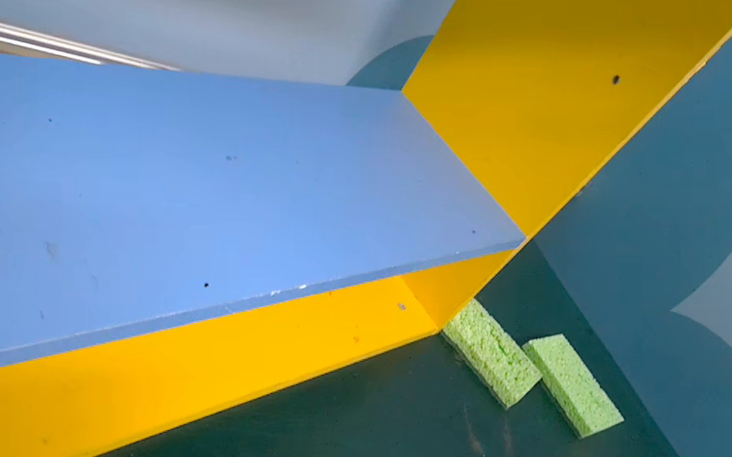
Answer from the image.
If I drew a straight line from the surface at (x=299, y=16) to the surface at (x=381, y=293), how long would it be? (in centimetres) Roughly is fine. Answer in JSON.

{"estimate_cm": 28}

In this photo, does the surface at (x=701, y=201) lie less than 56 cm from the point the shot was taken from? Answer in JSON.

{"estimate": false}

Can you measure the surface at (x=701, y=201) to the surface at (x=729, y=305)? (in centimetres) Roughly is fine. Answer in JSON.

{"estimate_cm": 12}

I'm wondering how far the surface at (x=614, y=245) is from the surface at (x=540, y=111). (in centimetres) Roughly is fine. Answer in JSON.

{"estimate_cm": 39}

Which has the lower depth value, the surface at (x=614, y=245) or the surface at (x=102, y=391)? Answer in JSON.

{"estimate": "surface at (x=102, y=391)"}

